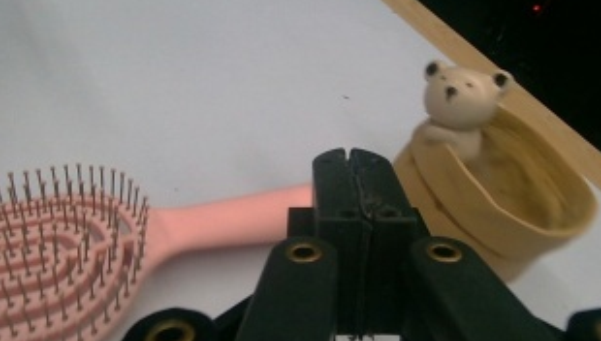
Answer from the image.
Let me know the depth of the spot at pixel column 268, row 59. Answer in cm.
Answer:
Depth: 30.8 cm.
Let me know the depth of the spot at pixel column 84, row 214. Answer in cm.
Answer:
Depth: 17.3 cm.
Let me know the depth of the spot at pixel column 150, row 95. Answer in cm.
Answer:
Depth: 24.9 cm.
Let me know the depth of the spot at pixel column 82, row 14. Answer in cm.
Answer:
Depth: 28.1 cm.
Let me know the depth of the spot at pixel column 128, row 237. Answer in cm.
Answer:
Depth: 16.8 cm.
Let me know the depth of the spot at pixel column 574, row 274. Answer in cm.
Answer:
Depth: 25.0 cm.
